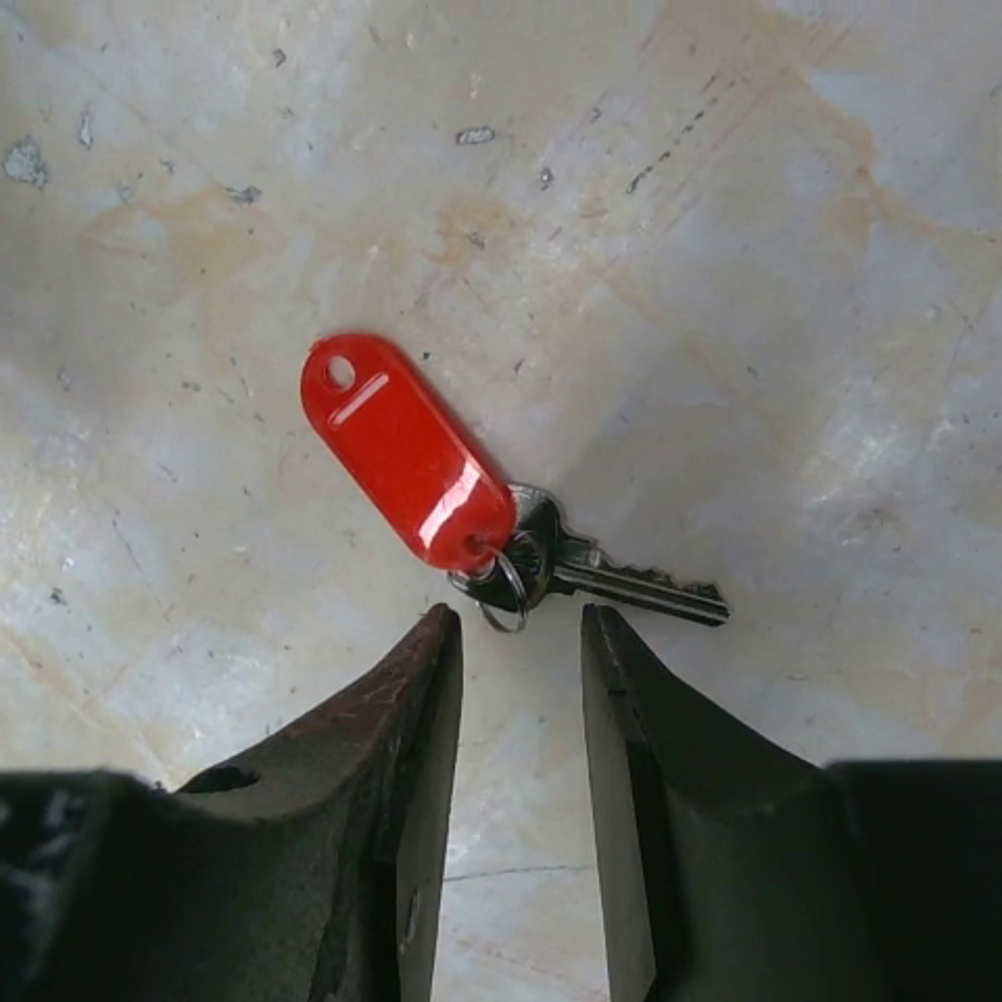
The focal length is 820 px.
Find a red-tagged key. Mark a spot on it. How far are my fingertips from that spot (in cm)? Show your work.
Where the fingertips would meet: pixel (526, 619), depth ≈ 14.9 cm
Red-tagged key: pixel (372, 408), depth ≈ 14.6 cm
Forward = object depth - fingertip depth = 14.6 - 14.9 = -0.3 cm
Right of the fingertips ≈ -2.7 cm
Down from the fingertips ≈ -3.8 cm
Total distance = sqrt(forward^2 + right^2 + down^2) = sqrt((-0.3)^2 + (-2.7)^2 + (-3.8)^2) = 4.7 cm
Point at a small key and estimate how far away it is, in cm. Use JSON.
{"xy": [554, 558], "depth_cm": 15.0}
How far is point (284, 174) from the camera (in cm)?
13.8
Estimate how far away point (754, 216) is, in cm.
12.5
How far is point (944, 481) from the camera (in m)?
0.133
